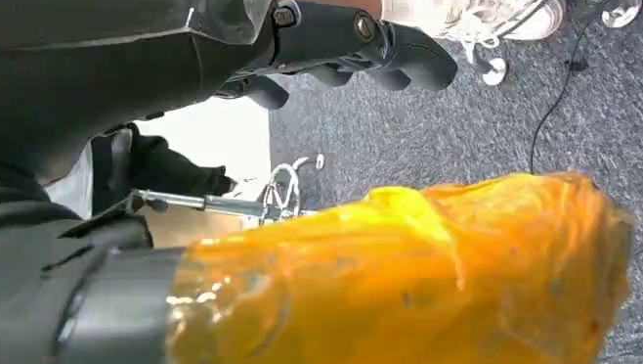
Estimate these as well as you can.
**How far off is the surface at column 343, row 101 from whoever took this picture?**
98.7 centimeters.

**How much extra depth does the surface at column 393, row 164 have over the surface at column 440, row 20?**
29.9 centimeters.

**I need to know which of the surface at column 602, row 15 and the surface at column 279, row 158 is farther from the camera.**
The surface at column 279, row 158.

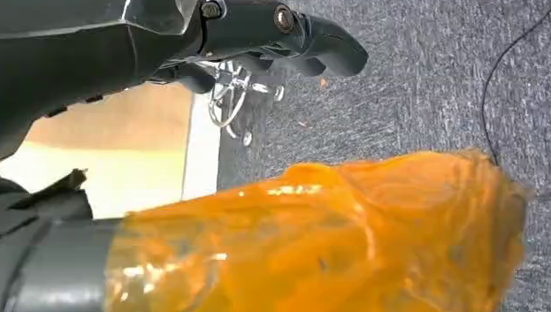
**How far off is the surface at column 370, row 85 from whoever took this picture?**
66.3 centimeters.

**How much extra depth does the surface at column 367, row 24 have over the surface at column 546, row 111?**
24.7 centimeters.

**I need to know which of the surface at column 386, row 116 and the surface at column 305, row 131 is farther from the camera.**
The surface at column 305, row 131.

